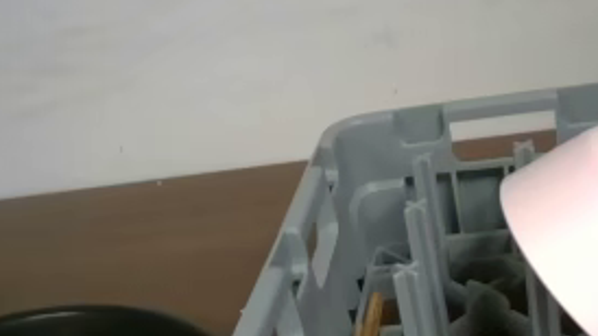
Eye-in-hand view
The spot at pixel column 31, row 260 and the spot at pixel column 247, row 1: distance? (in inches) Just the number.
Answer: 10.8
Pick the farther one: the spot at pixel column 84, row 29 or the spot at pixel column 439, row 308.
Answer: spot at pixel column 84, row 29
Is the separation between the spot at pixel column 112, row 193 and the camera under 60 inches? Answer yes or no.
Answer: yes
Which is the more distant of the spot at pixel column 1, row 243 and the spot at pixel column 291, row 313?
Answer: spot at pixel column 1, row 243
